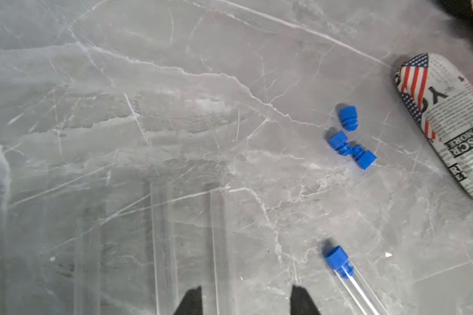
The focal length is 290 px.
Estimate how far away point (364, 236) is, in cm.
24.4
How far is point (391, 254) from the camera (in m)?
0.243
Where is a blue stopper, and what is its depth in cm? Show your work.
Position in the image: (337, 258)
Edge pixels: (331, 250), (349, 275)
Span in pixels = sqrt((349 - 331)^2 + (275 - 250)^2) = 31 px
True span: about 2.2 cm
Depth = focal length * true span / span in pixels = 290 * 2.2 / 31 = 20.6 cm
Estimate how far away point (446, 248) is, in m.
0.255
